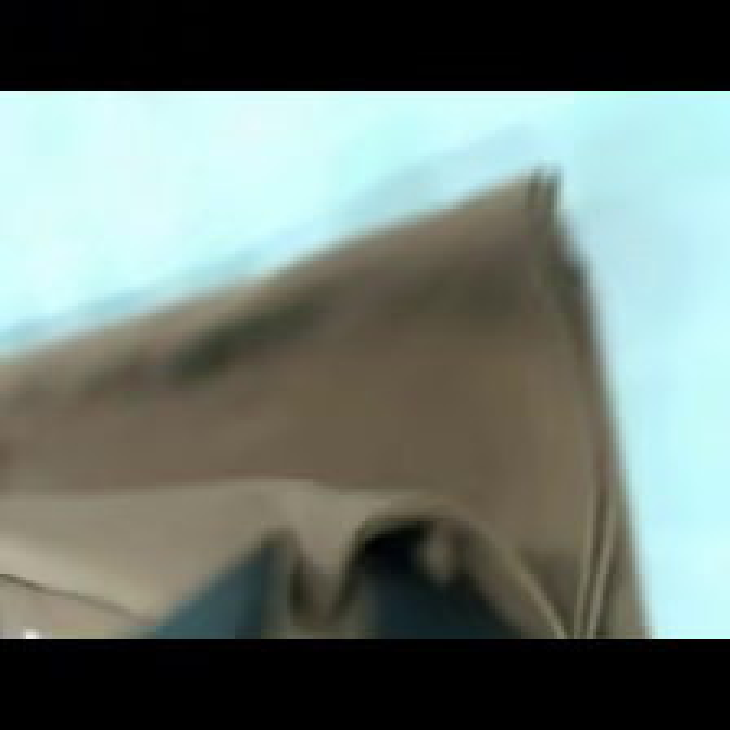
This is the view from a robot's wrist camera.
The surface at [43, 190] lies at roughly 33.3 cm from the camera.
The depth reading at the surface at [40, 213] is 34.0 cm.
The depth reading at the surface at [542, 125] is 18.2 cm.
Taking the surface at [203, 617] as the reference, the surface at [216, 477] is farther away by 17.2 cm.
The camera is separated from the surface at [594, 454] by 20.4 cm.
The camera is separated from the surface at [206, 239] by 27.4 cm.
